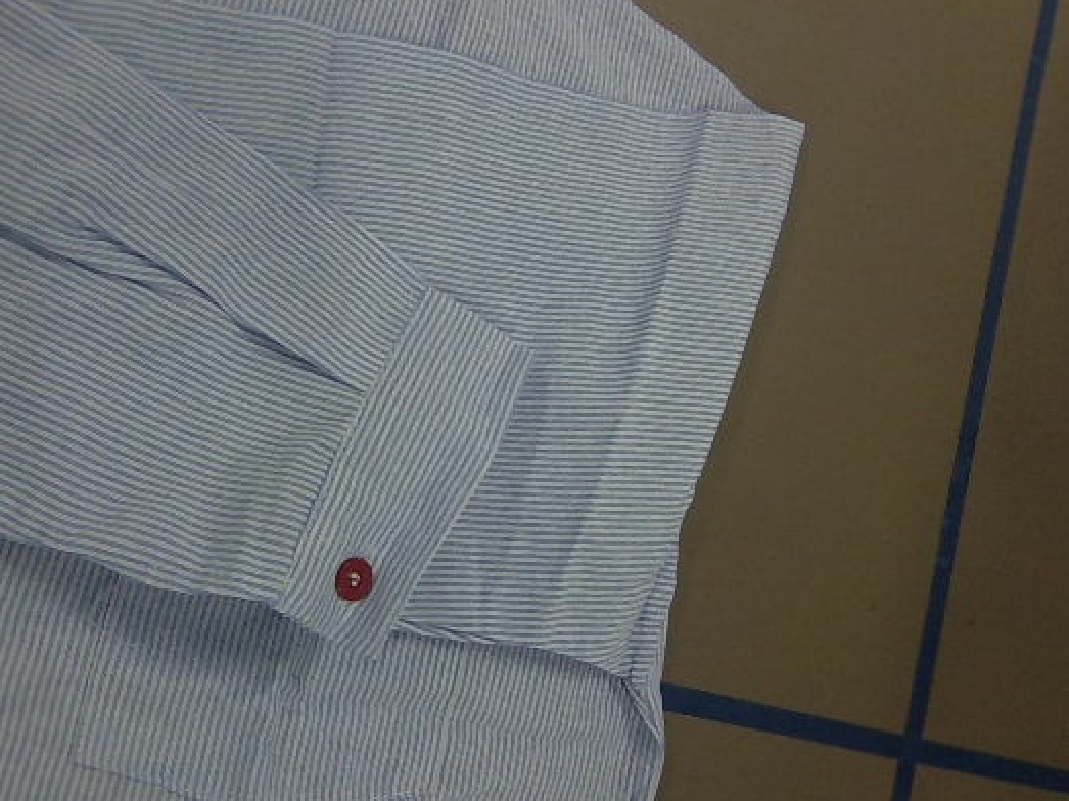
What does the cuff located at x=420, y=446 measure across (mm)? -> 44 millimetres
what is distance of the cuff located at x=420, y=446 to the camera
Measure in mm. -> 312 millimetres
How far from the camera would you say the dark red button located at x=356, y=573 is (mm)? -> 291 millimetres
What size is the cuff located at x=420, y=446 along its longest edge (mm)? -> 116 millimetres
